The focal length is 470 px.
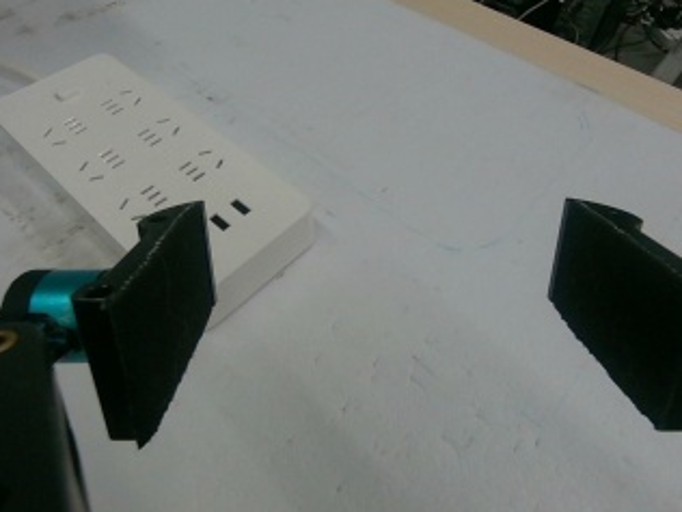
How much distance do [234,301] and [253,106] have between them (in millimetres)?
169

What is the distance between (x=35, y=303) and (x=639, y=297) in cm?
10.7

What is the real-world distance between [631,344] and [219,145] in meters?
0.239

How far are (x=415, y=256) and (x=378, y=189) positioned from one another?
0.179ft

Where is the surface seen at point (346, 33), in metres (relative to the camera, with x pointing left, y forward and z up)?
(-0.005, 0.400, 0.190)

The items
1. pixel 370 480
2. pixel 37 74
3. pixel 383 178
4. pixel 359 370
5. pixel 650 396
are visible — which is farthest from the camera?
pixel 37 74

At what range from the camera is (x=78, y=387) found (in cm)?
21.9

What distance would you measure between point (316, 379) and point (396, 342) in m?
0.043

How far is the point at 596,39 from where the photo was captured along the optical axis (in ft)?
4.955

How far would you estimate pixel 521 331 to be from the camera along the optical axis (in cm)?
23.3

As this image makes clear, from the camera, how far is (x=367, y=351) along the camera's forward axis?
228 millimetres

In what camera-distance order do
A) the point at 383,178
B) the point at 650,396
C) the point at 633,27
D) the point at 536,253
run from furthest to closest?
the point at 633,27 > the point at 383,178 > the point at 536,253 > the point at 650,396

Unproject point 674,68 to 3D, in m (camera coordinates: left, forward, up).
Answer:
(-1.008, 1.396, 0.568)

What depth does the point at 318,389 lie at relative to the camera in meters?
0.217

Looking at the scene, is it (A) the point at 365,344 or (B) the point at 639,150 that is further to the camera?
(B) the point at 639,150

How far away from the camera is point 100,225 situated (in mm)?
241

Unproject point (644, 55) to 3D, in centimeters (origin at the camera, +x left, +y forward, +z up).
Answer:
(-101.2, 154.2, 67.0)

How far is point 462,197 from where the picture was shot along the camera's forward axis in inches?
11.28

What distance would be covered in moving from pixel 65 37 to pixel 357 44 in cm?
24.7

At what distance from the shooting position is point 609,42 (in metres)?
1.528

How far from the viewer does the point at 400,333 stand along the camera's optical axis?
0.233m

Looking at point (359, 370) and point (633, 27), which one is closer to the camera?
point (359, 370)

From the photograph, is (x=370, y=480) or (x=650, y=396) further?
(x=370, y=480)
